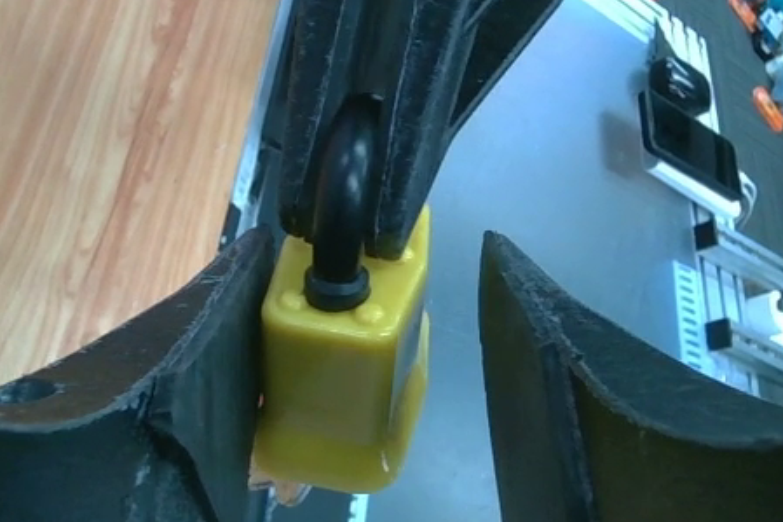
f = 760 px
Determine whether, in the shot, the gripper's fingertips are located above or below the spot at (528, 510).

above

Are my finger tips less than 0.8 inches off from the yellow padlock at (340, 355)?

no

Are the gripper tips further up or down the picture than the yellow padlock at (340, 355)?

up

